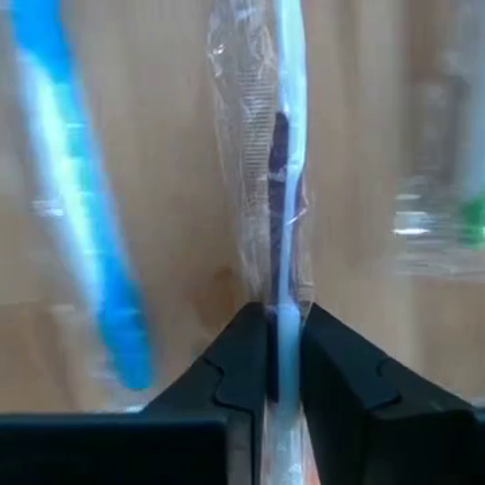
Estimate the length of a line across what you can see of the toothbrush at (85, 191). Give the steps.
True size ≈ 1.4 cm
Opposite edges: (53, 201), (106, 186)
Size in pixels = √((106 - 53)² + (201 - 186)²) = 55 px
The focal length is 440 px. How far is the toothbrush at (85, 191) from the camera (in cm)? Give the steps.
Distance from the camera = focal length × true size / size in pixels = 440 × 1.4 / 55 = 11.2 cm
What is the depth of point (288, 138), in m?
0.10
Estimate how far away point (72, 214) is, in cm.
10.7
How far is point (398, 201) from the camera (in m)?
0.10
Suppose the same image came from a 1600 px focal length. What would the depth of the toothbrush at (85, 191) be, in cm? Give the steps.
Distance from the camera = focal length × true size / size in pixels = 1600 × 1.4 / 55 = 40.7 cm
